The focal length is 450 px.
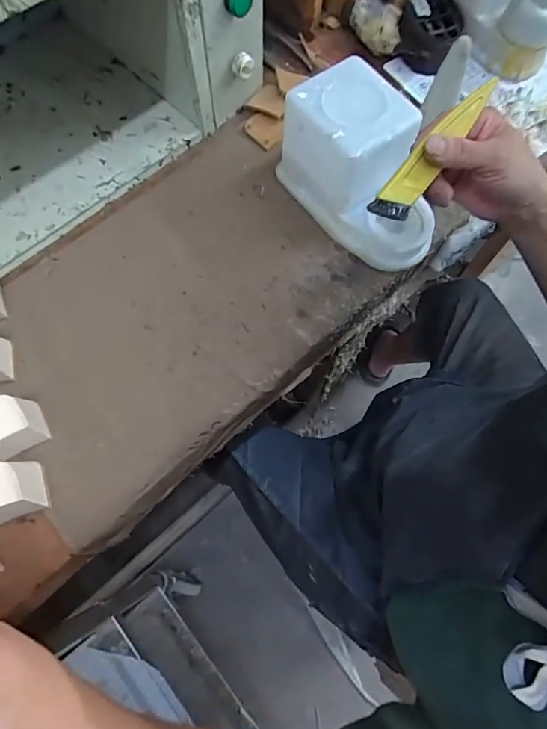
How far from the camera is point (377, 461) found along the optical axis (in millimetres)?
587

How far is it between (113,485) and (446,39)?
65.3 centimetres

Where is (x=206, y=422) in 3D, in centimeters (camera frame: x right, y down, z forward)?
(-6.8, 5.9, 45.8)

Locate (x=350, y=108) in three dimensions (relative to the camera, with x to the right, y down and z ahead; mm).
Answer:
(75, -250, 437)

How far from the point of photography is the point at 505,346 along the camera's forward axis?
656 millimetres

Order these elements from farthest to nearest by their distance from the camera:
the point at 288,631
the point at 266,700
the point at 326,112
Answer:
1. the point at 288,631
2. the point at 266,700
3. the point at 326,112

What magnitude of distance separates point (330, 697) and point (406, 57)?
1.156 metres

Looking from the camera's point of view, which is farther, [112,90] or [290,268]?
[112,90]

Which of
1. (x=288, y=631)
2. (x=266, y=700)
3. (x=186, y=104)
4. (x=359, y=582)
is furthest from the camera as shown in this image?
(x=288, y=631)

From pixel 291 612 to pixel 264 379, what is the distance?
0.798 metres

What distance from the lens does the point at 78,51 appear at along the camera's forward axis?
59.3 centimetres

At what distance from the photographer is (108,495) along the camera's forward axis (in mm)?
434

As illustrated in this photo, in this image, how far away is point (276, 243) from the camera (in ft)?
1.724

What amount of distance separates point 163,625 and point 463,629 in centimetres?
79.3

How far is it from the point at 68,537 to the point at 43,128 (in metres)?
0.503

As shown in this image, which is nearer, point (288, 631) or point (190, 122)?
point (190, 122)

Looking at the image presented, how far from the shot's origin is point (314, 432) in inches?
44.54

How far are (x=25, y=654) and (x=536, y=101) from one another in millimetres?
791

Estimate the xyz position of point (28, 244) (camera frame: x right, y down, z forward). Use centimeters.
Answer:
(-27.9, -13.7, 51.1)

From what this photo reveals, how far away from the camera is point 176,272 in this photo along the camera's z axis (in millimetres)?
517

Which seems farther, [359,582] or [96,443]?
[359,582]

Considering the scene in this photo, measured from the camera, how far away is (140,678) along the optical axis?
1.945ft

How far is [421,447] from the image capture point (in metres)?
0.429
